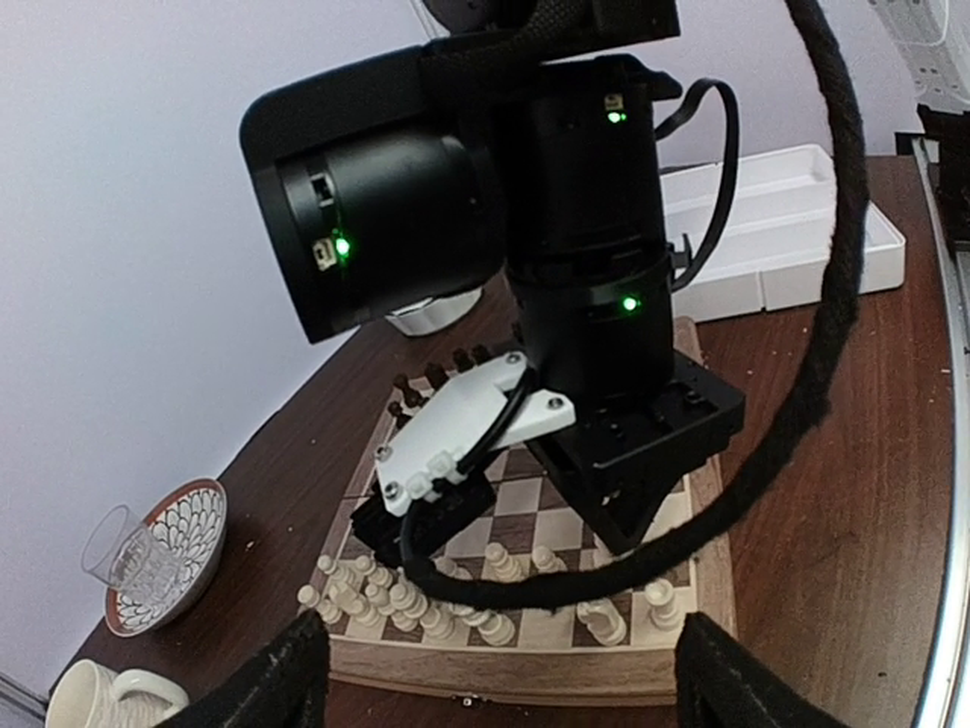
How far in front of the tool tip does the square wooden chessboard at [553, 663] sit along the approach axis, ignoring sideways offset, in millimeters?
It's 88 millimeters.
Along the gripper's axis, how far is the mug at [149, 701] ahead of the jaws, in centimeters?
Approximately 8.3 centimeters.
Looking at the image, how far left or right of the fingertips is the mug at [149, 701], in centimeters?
That's 27.3 centimeters left.
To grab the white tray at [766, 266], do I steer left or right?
I'd say right.
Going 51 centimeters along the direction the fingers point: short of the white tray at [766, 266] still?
no
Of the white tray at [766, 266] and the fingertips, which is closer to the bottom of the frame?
The fingertips are closer to the bottom edge than the white tray at [766, 266].
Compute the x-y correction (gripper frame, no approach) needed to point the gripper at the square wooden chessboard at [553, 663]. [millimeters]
You'd move 26 millimeters right and 140 millimeters down.
